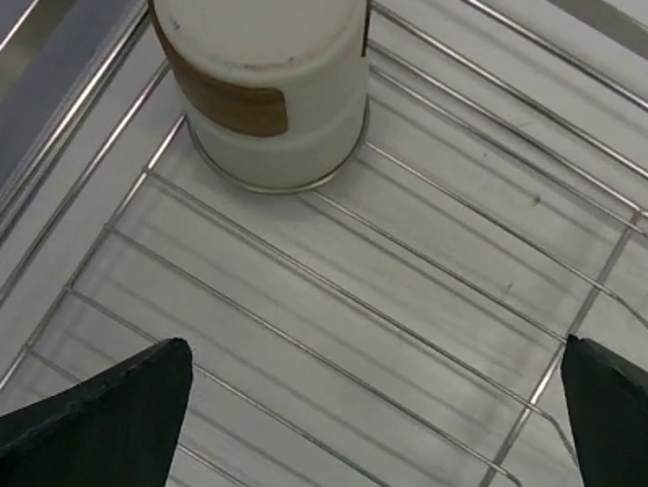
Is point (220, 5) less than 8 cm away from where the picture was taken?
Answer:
No
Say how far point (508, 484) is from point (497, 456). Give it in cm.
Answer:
1.4
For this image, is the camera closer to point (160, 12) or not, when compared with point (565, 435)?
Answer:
Yes
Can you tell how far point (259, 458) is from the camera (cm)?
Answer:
28.3
